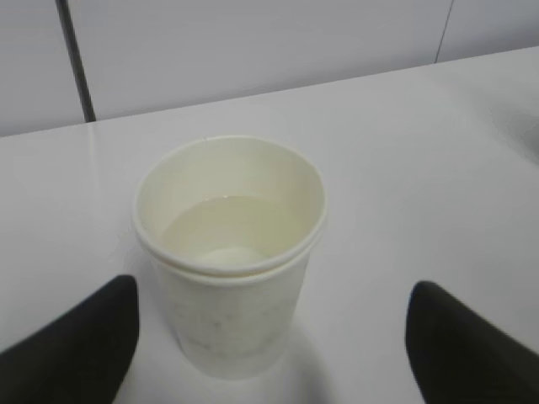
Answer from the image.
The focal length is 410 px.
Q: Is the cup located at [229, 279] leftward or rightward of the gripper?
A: left
